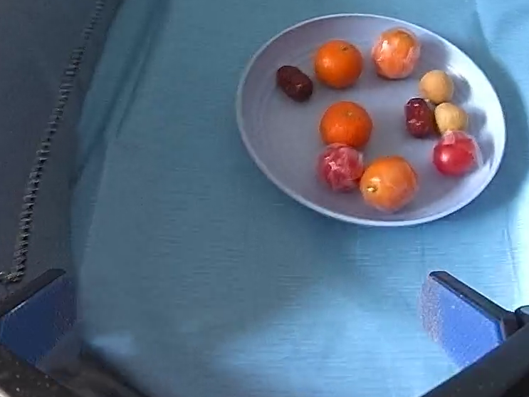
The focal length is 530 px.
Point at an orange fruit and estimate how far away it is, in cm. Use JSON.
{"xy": [344, 122], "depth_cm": 34.3}
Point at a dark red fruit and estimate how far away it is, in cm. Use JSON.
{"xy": [292, 80], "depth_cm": 37.7}
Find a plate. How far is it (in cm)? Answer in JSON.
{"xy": [285, 145], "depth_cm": 35.3}
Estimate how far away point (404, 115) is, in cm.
37.3
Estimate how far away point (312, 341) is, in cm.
28.7
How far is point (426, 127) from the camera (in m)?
0.35
